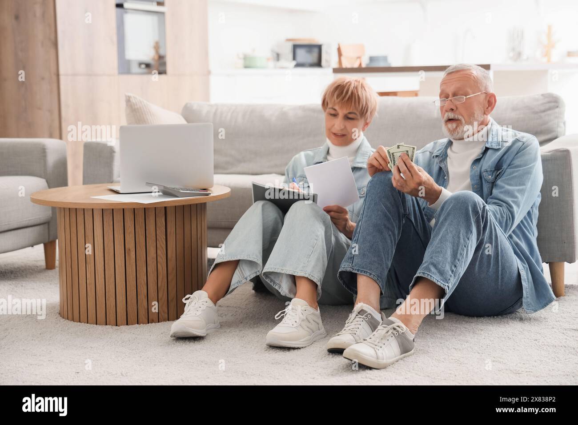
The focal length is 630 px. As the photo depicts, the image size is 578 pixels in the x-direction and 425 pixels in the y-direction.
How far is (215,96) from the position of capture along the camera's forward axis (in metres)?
5.80

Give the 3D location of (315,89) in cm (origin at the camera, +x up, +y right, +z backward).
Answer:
(130, 28, -661)

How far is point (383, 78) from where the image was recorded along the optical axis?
21.8ft

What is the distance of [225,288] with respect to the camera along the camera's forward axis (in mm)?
1908

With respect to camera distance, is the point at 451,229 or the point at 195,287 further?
the point at 195,287

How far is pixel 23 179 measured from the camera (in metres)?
2.73

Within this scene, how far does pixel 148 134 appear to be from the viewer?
1958 mm

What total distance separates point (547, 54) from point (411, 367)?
523cm

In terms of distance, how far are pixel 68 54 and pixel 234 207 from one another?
7.58 ft

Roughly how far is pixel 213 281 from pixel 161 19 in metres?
3.71

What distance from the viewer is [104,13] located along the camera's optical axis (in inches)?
178

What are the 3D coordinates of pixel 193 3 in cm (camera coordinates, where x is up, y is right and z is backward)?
(176, -80, -526)

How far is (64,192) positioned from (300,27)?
543 cm

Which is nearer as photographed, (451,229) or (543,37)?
(451,229)

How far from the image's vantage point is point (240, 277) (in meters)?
1.89

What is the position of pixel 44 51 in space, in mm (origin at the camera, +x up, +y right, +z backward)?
(1086, -1646, -4223)

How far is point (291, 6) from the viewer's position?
660cm

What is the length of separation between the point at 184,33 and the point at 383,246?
158 inches

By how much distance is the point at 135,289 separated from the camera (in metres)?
1.95

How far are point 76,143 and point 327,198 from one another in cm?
301

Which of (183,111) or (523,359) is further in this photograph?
(183,111)

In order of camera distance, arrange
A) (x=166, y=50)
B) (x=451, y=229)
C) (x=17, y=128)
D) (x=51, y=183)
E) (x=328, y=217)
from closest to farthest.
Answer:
(x=451, y=229), (x=328, y=217), (x=51, y=183), (x=17, y=128), (x=166, y=50)

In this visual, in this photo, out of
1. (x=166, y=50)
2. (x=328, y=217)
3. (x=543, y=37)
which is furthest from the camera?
(x=543, y=37)
